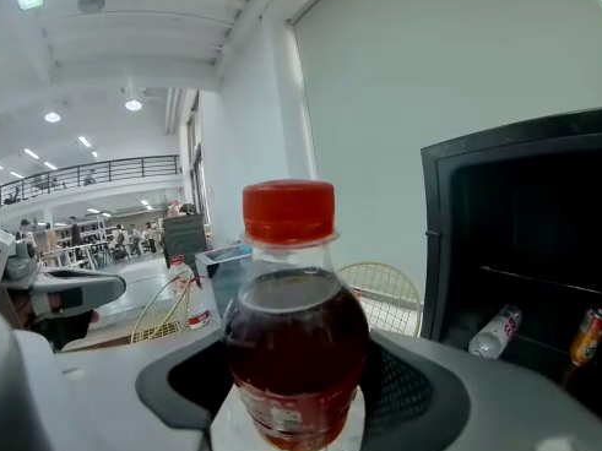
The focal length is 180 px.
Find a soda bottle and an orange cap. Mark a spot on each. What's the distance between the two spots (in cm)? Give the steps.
Soda bottle: at (296, 327), depth ≈ 7.3 cm
Orange cap: at (291, 212), depth ≈ 6.9 cm
Difference in the image plane ≈ 4.8 cm
Depth difference = 7.3 − 6.9 = 0.4 cm
Straight-line distance = √(difference in the image plane² + depth difference²) = √(4.8² + 0.4²) = 4.8 cm
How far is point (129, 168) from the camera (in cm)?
418.4
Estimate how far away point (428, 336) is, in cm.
24.8
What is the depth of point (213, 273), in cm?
85.4
